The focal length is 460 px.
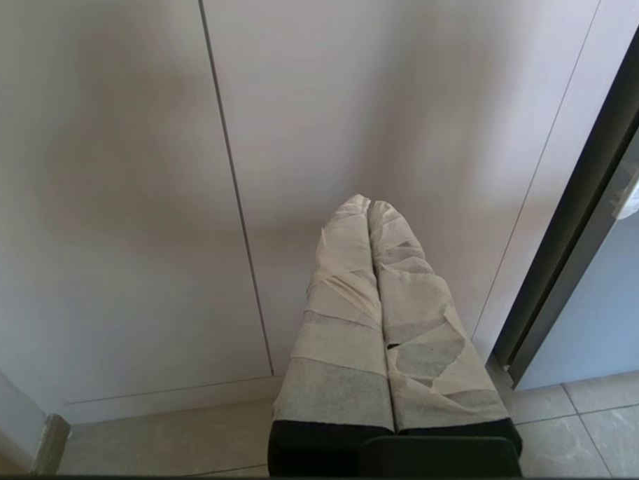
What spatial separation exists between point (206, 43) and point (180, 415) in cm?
86.3

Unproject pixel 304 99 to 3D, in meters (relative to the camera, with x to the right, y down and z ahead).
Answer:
(-0.020, -0.171, 0.559)

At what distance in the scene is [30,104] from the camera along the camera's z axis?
51.2 cm

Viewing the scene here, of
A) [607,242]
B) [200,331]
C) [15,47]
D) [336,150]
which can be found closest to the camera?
[15,47]

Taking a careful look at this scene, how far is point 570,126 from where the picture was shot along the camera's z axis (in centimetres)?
65.0

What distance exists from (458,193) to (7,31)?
0.596 metres

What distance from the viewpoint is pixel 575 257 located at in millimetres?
792

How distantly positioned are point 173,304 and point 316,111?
1.406 feet

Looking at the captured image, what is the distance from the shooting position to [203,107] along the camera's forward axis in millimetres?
547

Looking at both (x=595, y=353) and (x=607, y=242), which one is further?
(x=595, y=353)

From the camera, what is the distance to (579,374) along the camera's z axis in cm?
106.6

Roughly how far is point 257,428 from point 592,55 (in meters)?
0.949

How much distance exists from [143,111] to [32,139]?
13.5 cm

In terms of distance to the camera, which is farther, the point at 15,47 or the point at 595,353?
the point at 595,353

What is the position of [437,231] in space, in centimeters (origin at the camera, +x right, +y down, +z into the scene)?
(19.5, -1.5, 76.5)

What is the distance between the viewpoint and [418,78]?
0.561 m

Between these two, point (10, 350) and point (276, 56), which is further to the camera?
point (10, 350)

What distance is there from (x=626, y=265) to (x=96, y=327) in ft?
3.008

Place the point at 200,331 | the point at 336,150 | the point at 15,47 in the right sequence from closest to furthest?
the point at 15,47 < the point at 336,150 < the point at 200,331

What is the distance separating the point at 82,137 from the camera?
0.550 metres

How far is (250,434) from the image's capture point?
1.041 m

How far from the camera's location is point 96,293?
741 millimetres

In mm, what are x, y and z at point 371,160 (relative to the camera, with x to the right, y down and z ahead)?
(72, -111, 640)
